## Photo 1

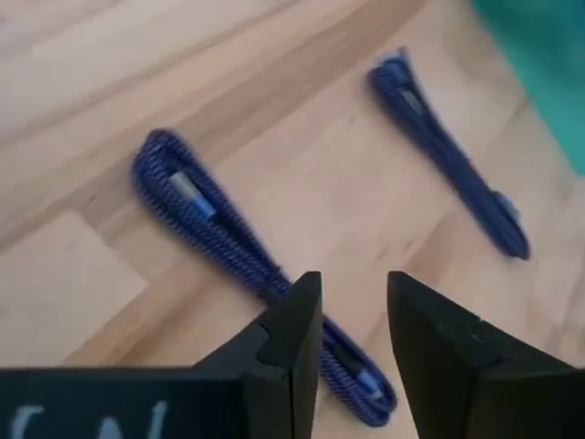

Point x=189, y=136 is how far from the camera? Relative to the camera, point x=189, y=136 sits at a depth of 7.2 inches.
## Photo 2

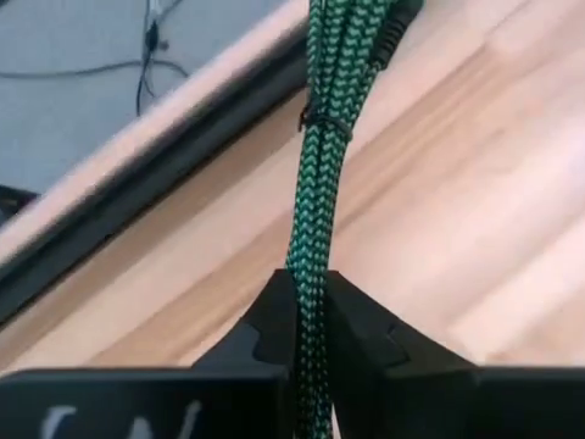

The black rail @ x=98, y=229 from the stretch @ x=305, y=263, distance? A string stretched from the black rail @ x=98, y=229 to the stretch @ x=305, y=263 would measure 5.1 inches.
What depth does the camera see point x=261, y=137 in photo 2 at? The estimated depth of point x=261, y=137 in photo 2 from the camera is 7.7 inches.
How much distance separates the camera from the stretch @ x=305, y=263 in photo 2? Measured from the camera, the stretch @ x=305, y=263 in photo 2 is 3.7 inches away.
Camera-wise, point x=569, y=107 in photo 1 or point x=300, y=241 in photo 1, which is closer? Between point x=569, y=107 in photo 1 and point x=300, y=241 in photo 1, the lens is nearest to point x=300, y=241 in photo 1.
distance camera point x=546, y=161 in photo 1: The distance between the lens and point x=546, y=161 in photo 1 is 12.8 inches.
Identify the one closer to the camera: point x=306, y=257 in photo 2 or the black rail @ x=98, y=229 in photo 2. Of the black rail @ x=98, y=229 in photo 2 and point x=306, y=257 in photo 2, the one nearer the lens is point x=306, y=257 in photo 2.
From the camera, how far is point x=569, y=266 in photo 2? The distance from the camera to point x=569, y=266 in photo 2 comes out to 7.4 inches.
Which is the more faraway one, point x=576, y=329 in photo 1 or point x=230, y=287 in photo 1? Of point x=576, y=329 in photo 1 and point x=230, y=287 in photo 1, the camera is farther from point x=576, y=329 in photo 1.
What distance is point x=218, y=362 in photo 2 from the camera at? Looking through the camera, point x=218, y=362 in photo 2 is about 2.3 inches away.
